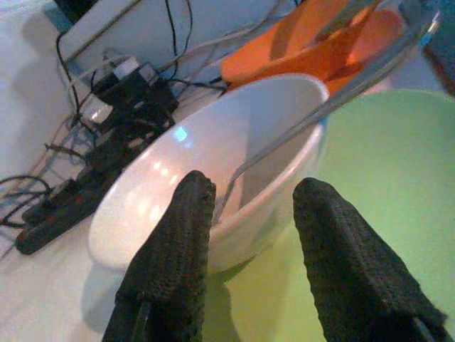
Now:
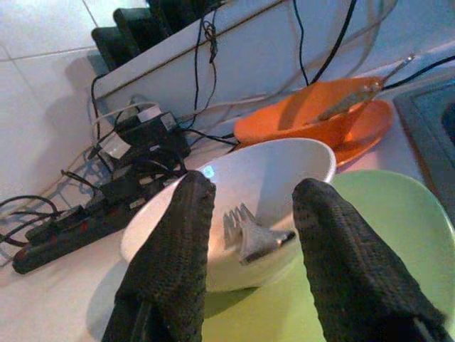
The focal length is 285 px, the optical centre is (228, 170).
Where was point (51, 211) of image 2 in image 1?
[44, 188]
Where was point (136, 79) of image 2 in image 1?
[104, 30]
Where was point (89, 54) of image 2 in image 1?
[44, 8]
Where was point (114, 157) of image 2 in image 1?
[98, 121]
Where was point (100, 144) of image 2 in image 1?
[80, 110]
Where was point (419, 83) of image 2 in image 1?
out of view
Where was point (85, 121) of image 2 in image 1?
[59, 87]
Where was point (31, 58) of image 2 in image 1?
out of view
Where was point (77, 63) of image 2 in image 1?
[34, 20]
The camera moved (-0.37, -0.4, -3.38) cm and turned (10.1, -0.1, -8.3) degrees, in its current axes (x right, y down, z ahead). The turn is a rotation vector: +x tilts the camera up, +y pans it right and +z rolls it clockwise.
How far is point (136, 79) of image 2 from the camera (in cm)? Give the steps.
Match in image 1: (104, 30)
Lens distortion: small
Corrected for the turn = (104, 30) rotated by (-10.1, 0.1, 8.3) degrees = (130, 73)
Parallax in x = 130 - 136 = -6 px, too small to triangulate
Estimated depth ≈ 65.6 cm
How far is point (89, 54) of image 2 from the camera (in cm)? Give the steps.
Match in image 1: (44, 8)
Lens distortion: small
Corrected for the turn = (44, 8) rotated by (-10.1, 0.1, 8.3) degrees = (80, 47)
Parallax in x = 80 - 89 = -9 px, too small to triangulate
Estimated depth ≈ 74.5 cm
